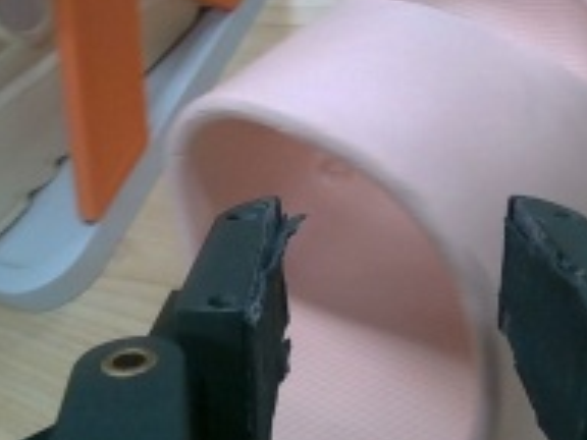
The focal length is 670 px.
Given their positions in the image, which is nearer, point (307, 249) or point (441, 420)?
point (441, 420)

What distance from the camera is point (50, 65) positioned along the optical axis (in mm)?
235

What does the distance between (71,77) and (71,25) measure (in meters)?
0.016

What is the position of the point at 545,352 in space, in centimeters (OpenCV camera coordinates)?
(3.2, 1.7, 8.2)

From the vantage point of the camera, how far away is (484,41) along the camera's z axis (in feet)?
0.456

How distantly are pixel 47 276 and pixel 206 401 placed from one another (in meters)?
0.163

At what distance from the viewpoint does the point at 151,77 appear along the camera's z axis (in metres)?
0.271

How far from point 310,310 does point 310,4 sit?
0.489ft

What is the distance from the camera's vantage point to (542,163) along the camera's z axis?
130 millimetres

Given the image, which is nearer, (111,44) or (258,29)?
(111,44)

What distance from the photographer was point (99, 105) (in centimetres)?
21.8

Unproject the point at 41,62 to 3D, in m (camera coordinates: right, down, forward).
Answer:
(-0.085, -0.054, 0.233)

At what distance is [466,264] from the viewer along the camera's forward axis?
0.345 feet

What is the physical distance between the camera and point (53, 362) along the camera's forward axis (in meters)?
0.217

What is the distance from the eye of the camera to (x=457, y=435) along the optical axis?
162mm

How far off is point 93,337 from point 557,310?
17.1 cm

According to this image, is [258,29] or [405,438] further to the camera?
[258,29]

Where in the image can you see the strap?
(429, 80)
